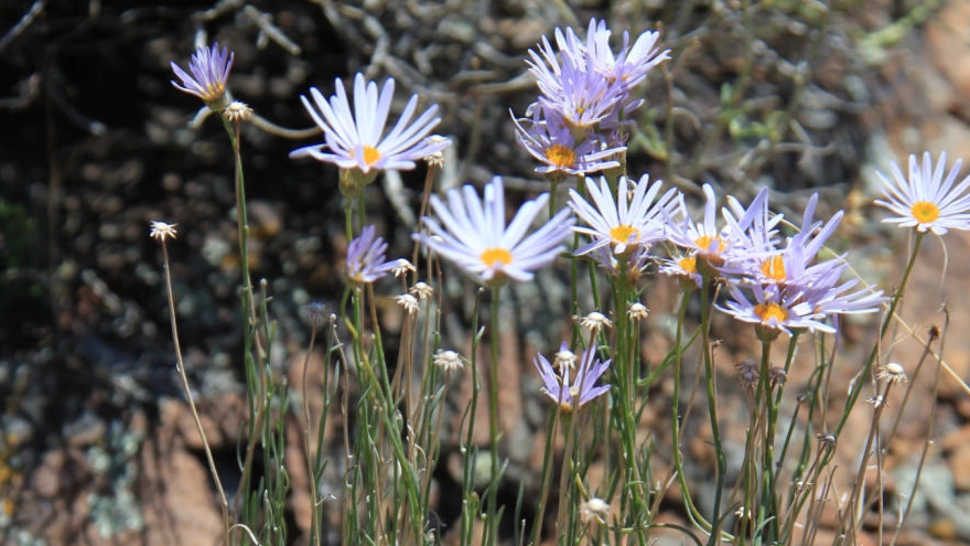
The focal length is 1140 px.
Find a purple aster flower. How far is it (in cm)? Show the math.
Location: (795, 278)
Edge pixels: (744, 257), (876, 309)
Apparent size = √((876 − 744)² + (309 − 257)²) = 142 px
Real size ≈ 3.7 cm
Depth = focal length × real size / apparent size = 1140 × 3.7 / 142 = 29.7 cm
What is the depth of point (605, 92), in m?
0.310
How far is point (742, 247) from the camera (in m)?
0.299
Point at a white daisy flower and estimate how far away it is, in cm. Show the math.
Location: (368, 130)
Edge pixels: (309, 115), (448, 141)
Apparent size = √((448 − 309)² + (141 − 115)²) = 141 px
Real size ≈ 3.5 cm
Depth = focal length × real size / apparent size = 1140 × 3.5 / 141 = 28.3 cm
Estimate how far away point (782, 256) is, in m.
0.301
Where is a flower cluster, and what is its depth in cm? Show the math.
Location: (584, 99)
Edge pixels: (546, 174), (624, 31)
Apparent size = √((624 − 546)² + (174 − 31)²) = 163 px
Real size ≈ 4.5 cm
Depth = focal length × real size / apparent size = 1140 × 4.5 / 163 = 31.5 cm
